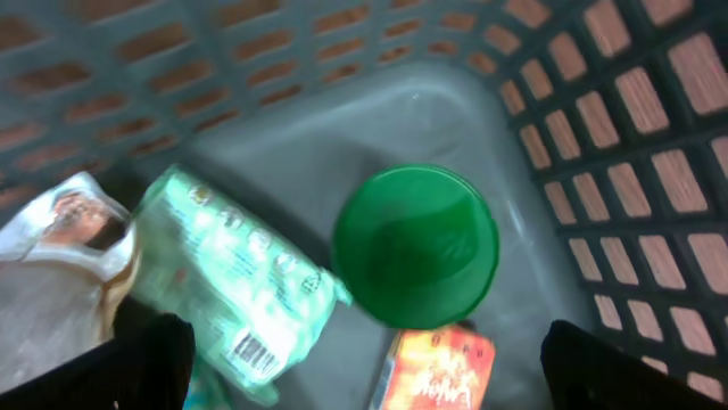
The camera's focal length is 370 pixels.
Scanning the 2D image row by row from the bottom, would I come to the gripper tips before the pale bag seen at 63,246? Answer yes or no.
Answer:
Yes.
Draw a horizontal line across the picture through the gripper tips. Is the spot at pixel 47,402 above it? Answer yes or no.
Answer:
No.
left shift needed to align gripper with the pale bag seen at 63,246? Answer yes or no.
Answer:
yes
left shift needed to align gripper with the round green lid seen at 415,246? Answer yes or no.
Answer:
no
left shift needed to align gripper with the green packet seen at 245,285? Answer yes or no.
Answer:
yes
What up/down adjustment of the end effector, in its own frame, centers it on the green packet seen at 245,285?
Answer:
It's 51 millimetres down in the gripper's frame.
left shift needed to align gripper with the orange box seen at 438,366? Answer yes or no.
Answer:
no
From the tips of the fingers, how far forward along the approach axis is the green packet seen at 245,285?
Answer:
The green packet seen at 245,285 is 85 millimetres ahead.
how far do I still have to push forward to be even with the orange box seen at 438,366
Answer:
Approximately 68 millimetres.
